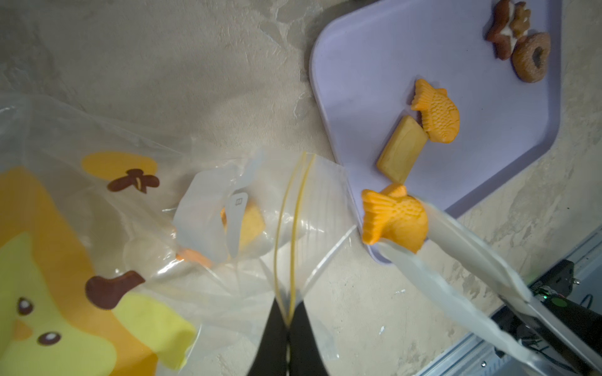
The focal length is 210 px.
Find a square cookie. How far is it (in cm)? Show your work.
Location: (402, 150)
Edge pixels: (387, 177), (417, 123)
Span in the image = √((417 − 387)² + (177 − 123)²) = 62 px
Real span ≈ 5.6 cm
Distance from the camera = focal length × real span ÷ span in the image = 210 × 5.6 ÷ 62 = 19.0 cm
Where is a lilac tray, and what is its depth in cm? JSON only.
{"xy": [505, 129], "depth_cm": 24.9}
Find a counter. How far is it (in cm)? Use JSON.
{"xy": [196, 65], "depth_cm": 14.5}
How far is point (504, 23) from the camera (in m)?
0.211
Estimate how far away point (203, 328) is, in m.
0.177
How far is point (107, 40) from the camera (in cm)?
12.8
